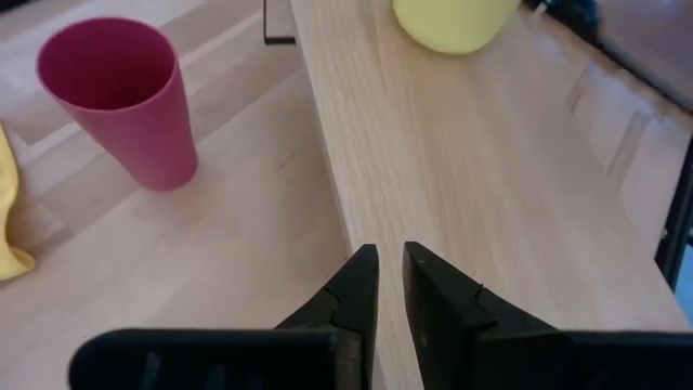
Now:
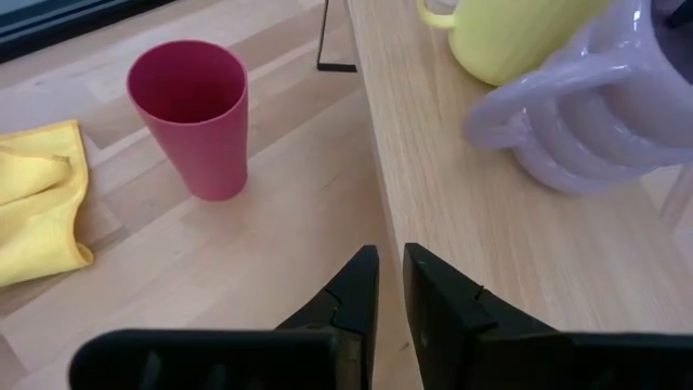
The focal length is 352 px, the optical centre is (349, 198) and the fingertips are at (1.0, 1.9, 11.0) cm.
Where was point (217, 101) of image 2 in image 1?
[151, 83]
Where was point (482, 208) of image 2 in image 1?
[431, 176]
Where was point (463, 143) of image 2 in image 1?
[411, 113]
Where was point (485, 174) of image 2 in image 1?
[434, 143]
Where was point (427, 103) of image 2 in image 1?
[371, 75]
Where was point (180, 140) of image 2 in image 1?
[112, 129]
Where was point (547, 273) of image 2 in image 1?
[496, 234]
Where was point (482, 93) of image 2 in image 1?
[429, 59]
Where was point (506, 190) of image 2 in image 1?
[455, 156]
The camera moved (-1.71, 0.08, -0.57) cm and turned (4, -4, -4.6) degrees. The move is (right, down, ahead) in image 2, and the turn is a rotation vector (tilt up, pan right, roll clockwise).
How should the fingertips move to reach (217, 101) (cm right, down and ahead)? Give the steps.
Same point in image 1: (151, 83)
Lens distortion: small
With the camera's turn undone = (151, 83) rotated by (-4, 4, 4.6) degrees = (194, 99)
Parallax in x = 194 - 217 = -23 px
Pixels from centre = 194 - 349 = -155 px
Depth = (focal length × move right - pixels from centre × move ahead) / parallax = (352 × (-1.71) - (-155) × (-0.57)) / (-23) = (-601.92 - 88.35) / (-23) = -690.27 / (-23) = 30.0 cm
Right of the camera ≈ -11.4 cm
Down from the camera ≈ -8.4 cm
Offset = (right, down, depth) - fingertips = (-11.4, -8.4, 30.0) - (1.0, 1.9, 11.0) = (-12.4, -10.3, 19.0) cm
Is that point where the fingertips would close? no
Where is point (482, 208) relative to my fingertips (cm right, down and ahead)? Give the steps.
Same point in image 1: (431, 176)
Lens distortion: small
With the camera's turn undone = (431, 176) rotated by (-4, 4, 4.6) degrees = (458, 208)
Parallax in x = 458 - 482 = -24 px
Pixels from centre = 458 - 349 = 109 px
Depth = (focal length × move right - pixels from centre × move ahead) / parallax = (352 × (-1.71) - 109 × (-0.57)) / (-24) = (-601.92 - (-62.13)) / (-24) = -539.79 / (-24) = 22.5 cm
Right of the camera = (x - centre x) × depth / focal length = (482 - 349) × 22.5 / 352 = 8.5 cm
Down from the camera = (y - centre y) × depth / focal length = (208 - 198) × 22.5 / 352 = 0.6 cm
Offset = (right, down, depth) - fingertips = (8.5, 0.6, 22.5) - (1.0, 1.9, 11.0) = (7.5, -1.3, 11.5) cm
Is that point where the fingertips would close? no
